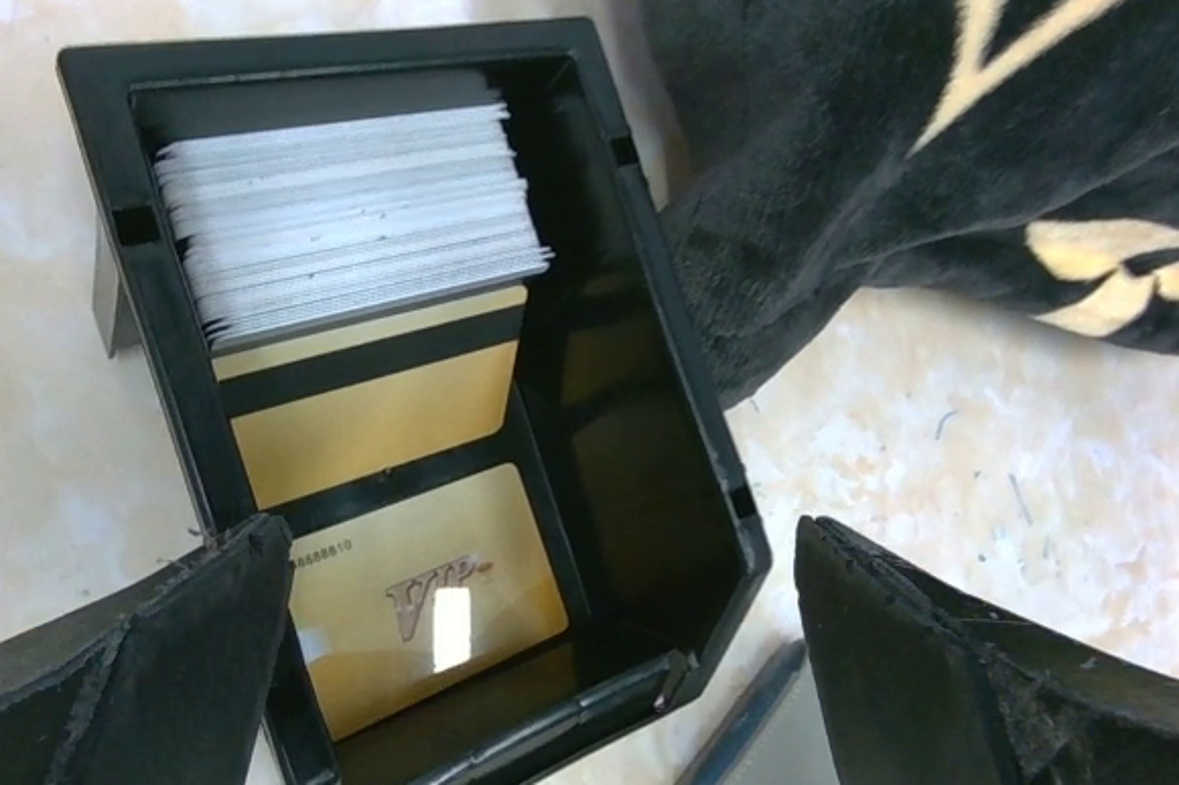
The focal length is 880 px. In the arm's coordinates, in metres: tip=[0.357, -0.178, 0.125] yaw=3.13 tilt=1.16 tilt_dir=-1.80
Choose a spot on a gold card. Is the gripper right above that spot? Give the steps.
Gold card: at (427, 599)
Spot straight below the gripper: (371, 580)
Gap right in the image ≈ 0.016 m
Gap up in the image ≈ -0.005 m
Image right, in the arm's axes = (cos(yaw), sin(yaw)) = (cos(3.13), sin(3.13)) = (-1.000, 0.012)
Image up, in the arm's axes = (-sin(yaw), cos(yaw)) = (-0.012, -1.000)
Move = gap right × image right + gap up × image up = 0.016 × (-1.000, 0.012) + (-0.005) × (-0.012, -1.000) = (-0.016, 0.005) m
New position = tip + move = (0.357, -0.178) + (-0.016, 0.005) = (0.341, -0.173) m
Distance to move = √((-0.016)² + 0.005²) = 0.017 m
Lined up (within 0.02 m)? 0.017 < 0.02, so yes
